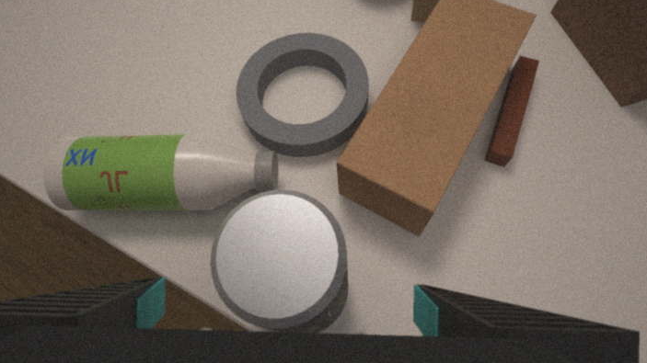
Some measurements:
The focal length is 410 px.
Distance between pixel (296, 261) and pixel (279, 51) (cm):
22.7 cm
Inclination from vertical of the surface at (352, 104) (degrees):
90°
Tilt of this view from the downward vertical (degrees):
22°
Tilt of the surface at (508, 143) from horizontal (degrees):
0°
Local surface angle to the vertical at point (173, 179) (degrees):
57°
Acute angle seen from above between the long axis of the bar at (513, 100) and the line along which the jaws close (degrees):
67°
